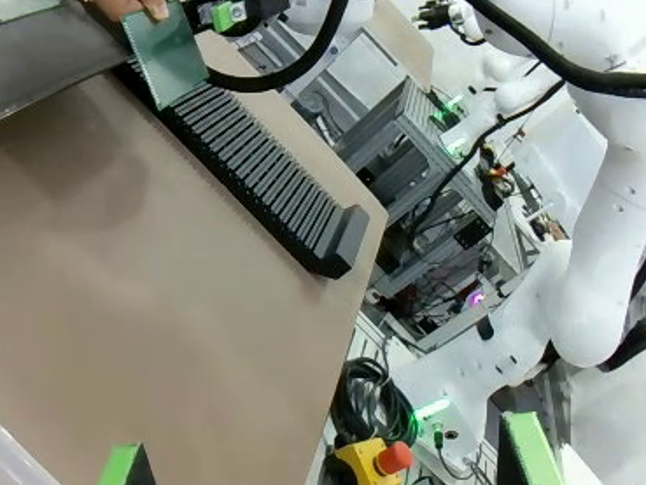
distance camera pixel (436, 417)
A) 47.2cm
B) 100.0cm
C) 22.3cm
B)
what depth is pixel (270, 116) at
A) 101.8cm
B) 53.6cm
A)
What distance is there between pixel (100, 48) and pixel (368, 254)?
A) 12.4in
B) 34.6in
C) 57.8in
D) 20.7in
D)
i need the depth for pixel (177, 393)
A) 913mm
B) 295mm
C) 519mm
C)
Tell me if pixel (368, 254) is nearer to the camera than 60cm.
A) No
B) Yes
A)
